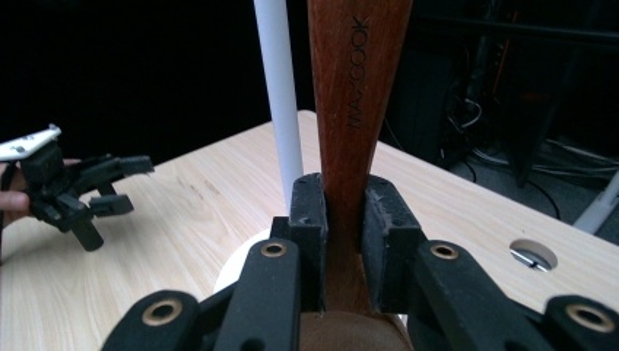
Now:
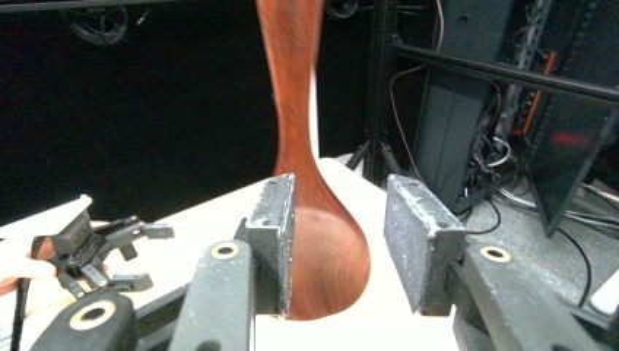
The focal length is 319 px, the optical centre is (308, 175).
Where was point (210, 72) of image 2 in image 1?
[180, 40]
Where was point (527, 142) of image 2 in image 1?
[497, 102]
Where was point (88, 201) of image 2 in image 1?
[57, 131]
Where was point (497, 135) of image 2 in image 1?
[468, 97]
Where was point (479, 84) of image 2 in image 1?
[450, 42]
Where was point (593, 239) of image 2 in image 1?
[560, 188]
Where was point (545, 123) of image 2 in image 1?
[512, 83]
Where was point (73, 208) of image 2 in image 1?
[45, 140]
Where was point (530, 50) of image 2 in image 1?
[494, 9]
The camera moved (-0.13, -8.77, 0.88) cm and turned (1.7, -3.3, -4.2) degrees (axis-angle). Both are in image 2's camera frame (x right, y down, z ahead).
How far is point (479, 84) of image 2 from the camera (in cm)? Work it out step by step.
Same point in image 1: (450, 42)
Lens distortion: small
With the camera's turn undone = (450, 42) rotated by (-1.7, 3.3, 4.2) degrees = (480, 61)
Shift in y = 61 - 84 = -23 px
Pixels from centre = 61 - 175 = -114 px
Depth = (focal length * move down - pixels from centre * move ahead) / shift = (319 * (-8.77) - (-114) * 0.88) / (-23) = (-2797.63 - (-100.32)) / (-23) = -2697.31 / (-23) = 117.3 cm
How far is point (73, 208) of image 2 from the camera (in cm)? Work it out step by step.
Same point in image 1: (45, 140)
Lens distortion: small
With the camera's turn undone = (45, 140) rotated by (-1.7, 3.3, 4.2) degrees = (78, 133)
Shift in y = 133 - 208 = -75 px
Pixels from centre = 133 - 175 = -42 px
Depth = (focal length * move down - pixels from centre * move ahead) / shift = (319 * (-8.77) - (-42) * 0.88) / (-75) = (-2797.63 - (-36.96)) / (-75) = -2760.67 / (-75) = 36.8 cm
